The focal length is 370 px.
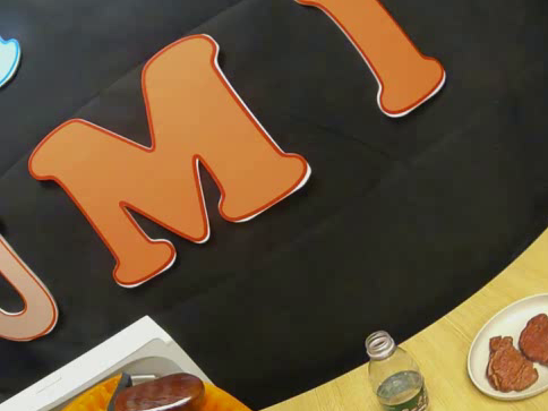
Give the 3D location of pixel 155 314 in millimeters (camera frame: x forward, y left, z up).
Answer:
(588, 199, -219)

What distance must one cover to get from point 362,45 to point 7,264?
2.568 feet

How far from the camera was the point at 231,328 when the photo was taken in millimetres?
609

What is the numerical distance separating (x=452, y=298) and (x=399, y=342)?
0.145m

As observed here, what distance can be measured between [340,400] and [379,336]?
0.285 meters

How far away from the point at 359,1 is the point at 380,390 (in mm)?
650

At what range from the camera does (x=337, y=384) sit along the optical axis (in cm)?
61.3

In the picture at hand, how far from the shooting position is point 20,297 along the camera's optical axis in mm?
564

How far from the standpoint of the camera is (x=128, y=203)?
53.4cm

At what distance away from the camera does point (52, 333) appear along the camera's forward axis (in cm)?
58.8

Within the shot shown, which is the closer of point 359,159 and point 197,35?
point 197,35

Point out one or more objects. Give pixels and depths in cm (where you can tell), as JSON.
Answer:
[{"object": "spoon handle", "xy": [159, 410], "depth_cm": 9.3}, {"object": "small water bottle", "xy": [400, 387]}]

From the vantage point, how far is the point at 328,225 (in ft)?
1.950

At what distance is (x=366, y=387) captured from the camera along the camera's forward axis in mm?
567

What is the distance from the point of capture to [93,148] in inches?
20.03

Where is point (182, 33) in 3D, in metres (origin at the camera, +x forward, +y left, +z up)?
(0.506, 0.122, 0.311)

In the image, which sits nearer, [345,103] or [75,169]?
[75,169]
